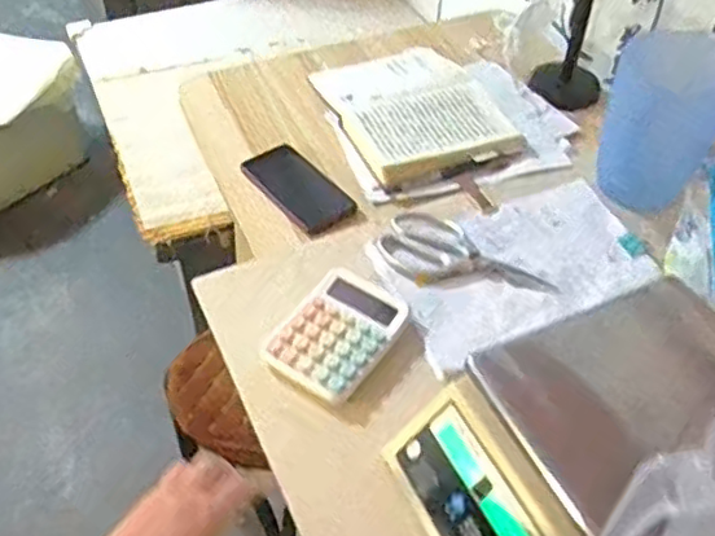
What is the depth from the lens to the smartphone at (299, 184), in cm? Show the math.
Edges: (260, 153), (337, 225)
Actual size across the view ≈ 13.3 cm
Size in the image = sqrt((337 - 260)^2 + (225 - 153)^2) = 105 px
Focal length ≈ 750 px
Distance from the camera = focal length * actual size / size in the image = 750 * 13.3 / 105 = 95.0 cm
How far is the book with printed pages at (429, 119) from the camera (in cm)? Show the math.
Edges: (308, 78), (524, 144)
Actual size across the view ≈ 31.7 cm
Size in the image = sqrt((524 - 308)^2 + (144 - 78)^2) = 226 px
Distance from the camera = focal length * actual size / size in the image = 750 * 31.7 / 226 = 105.2 cm
